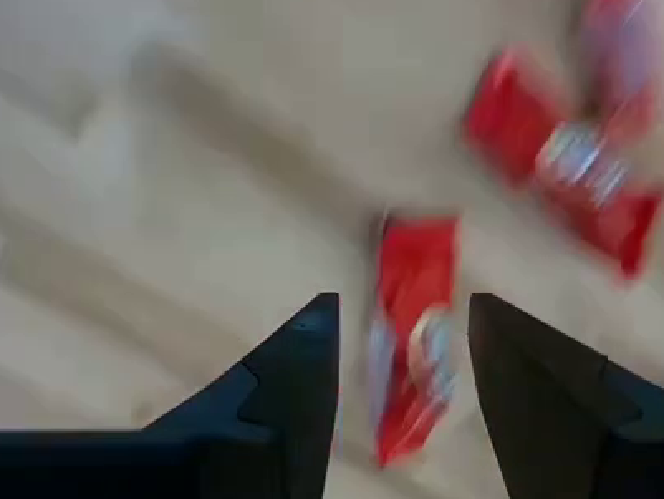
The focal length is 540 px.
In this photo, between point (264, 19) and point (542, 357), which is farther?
point (264, 19)

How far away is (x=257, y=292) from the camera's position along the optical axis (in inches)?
7.90

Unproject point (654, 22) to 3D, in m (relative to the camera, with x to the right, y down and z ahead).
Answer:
(0.111, -0.078, 0.175)

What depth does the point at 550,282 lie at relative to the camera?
20.9cm

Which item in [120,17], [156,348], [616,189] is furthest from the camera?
[156,348]

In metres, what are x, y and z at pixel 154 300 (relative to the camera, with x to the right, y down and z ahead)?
(-0.063, 0.018, 0.199)

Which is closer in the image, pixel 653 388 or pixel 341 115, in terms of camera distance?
pixel 653 388

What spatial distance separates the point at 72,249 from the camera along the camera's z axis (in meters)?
0.190

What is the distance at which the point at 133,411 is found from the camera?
0.704 ft

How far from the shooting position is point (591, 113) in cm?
18.3

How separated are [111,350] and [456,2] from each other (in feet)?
0.564

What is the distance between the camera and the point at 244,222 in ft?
0.627

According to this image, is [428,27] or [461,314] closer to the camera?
[428,27]

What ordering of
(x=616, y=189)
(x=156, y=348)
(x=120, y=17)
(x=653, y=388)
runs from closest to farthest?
(x=653, y=388), (x=120, y=17), (x=616, y=189), (x=156, y=348)

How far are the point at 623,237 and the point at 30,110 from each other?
202 mm

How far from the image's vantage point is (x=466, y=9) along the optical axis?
17.1 centimetres

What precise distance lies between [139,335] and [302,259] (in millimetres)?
66

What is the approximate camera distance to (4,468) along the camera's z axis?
35mm

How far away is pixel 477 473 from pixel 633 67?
0.179 m

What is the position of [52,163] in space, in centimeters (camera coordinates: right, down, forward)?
(-9.0, -2.8, 17.9)

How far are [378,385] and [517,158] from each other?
3.99 inches

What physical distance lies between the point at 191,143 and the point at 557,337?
0.447 feet

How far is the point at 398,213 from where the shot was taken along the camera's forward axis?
0.636 ft
